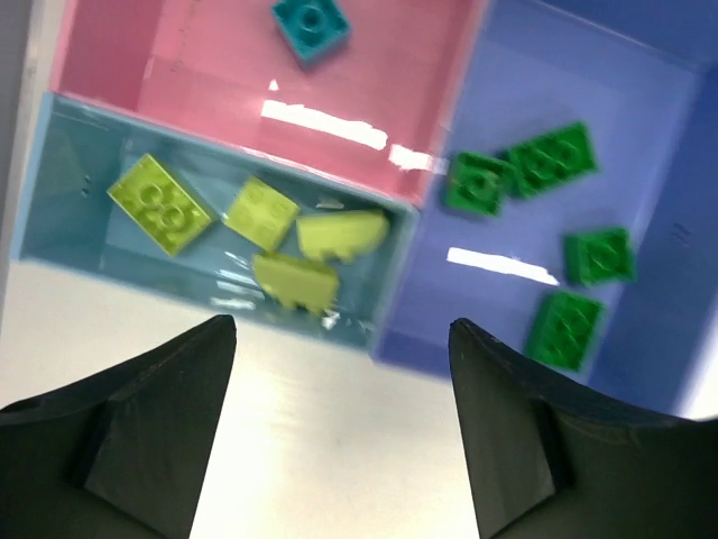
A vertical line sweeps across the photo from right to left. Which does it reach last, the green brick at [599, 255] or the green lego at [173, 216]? the green lego
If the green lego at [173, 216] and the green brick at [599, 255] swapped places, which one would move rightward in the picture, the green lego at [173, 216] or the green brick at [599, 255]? the green lego
